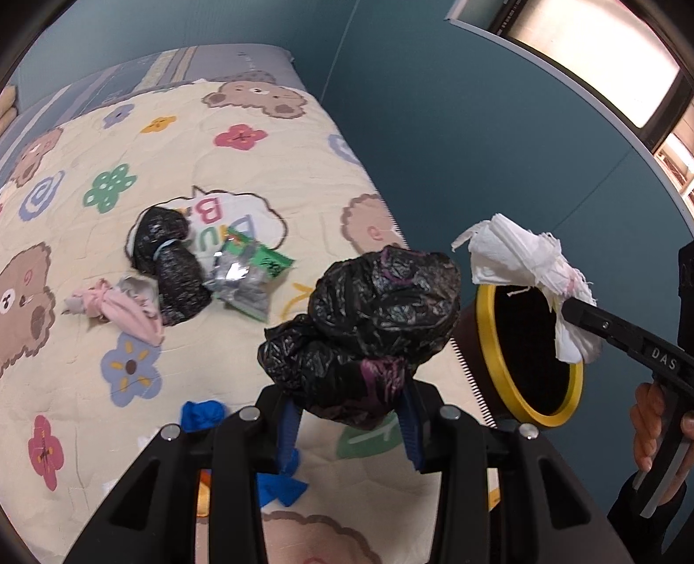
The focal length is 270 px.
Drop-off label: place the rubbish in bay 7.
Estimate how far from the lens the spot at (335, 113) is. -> 1312 millimetres.
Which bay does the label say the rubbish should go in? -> The label says the rubbish should go in bay 7.
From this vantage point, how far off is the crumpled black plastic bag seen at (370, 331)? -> 85 millimetres.
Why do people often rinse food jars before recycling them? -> Rinsing removes leftover food that could cause smells, attract pests or spoil other recycling.
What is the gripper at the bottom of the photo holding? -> A crumpled black plastic bag
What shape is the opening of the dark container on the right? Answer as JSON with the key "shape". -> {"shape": "round"}
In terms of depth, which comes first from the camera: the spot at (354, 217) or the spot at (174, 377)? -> The spot at (174, 377).
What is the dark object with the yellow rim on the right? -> A bin
